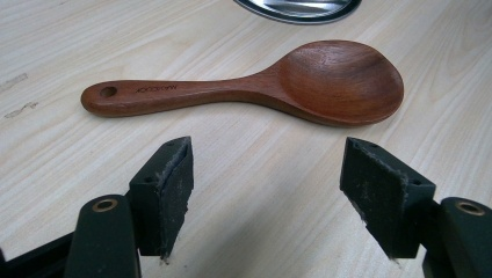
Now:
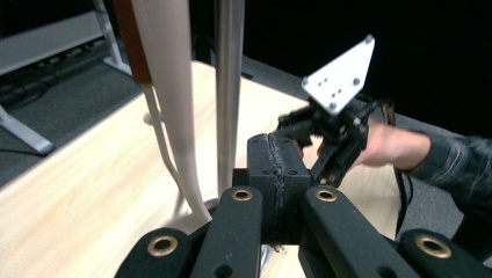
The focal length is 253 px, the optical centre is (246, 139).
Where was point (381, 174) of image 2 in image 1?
out of view
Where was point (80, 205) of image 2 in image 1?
out of view
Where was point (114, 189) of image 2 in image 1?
out of view
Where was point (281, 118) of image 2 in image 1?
out of view
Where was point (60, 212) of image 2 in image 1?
out of view
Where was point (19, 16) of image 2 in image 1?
out of view
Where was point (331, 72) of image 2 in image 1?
out of view
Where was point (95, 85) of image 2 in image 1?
out of view
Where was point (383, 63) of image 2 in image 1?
out of view
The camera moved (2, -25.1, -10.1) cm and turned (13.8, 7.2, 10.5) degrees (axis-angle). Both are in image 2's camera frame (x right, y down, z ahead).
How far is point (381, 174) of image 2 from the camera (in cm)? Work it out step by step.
In image 1: out of view, so can't triangulate
Depth by eye ≈ 49.9 cm
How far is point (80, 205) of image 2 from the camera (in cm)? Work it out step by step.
In image 1: out of view, so can't triangulate
Depth by eye ≈ 40.9 cm
